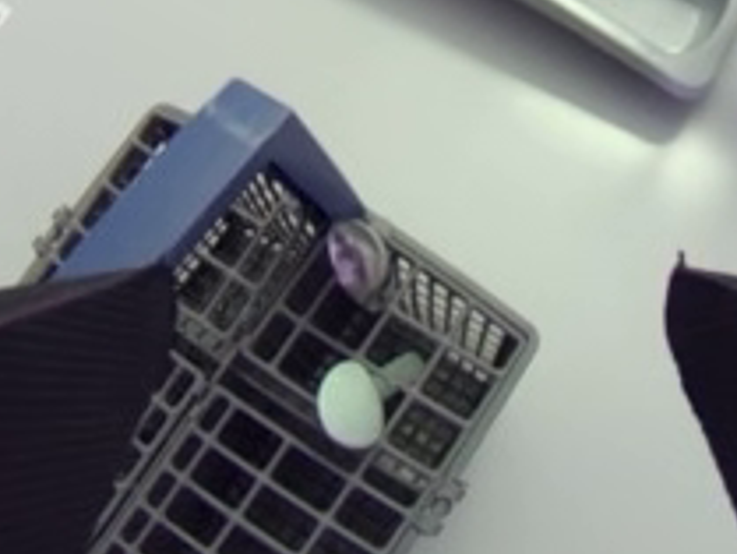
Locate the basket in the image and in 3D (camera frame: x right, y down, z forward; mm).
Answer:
[248,456], at (-35, 54, 232)

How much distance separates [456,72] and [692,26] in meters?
0.127

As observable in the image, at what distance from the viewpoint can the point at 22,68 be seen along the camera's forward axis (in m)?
0.412

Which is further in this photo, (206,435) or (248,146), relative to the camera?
(206,435)

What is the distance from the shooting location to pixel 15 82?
411mm

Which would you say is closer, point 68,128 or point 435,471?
point 435,471

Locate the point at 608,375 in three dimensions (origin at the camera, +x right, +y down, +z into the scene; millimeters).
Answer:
(104, 47, 342)

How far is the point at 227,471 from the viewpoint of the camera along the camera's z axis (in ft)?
0.760

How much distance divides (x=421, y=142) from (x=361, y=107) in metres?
0.036

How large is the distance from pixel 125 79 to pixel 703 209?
302 millimetres

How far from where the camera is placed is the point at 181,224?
150 mm

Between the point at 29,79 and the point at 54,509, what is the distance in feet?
1.265

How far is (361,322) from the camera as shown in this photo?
0.784 feet

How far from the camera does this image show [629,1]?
382mm

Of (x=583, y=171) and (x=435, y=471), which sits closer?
(x=435, y=471)

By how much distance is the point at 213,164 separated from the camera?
15.4cm

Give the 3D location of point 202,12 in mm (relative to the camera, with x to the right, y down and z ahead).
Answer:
(-91, -140, 409)

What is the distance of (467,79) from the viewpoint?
1.258 ft
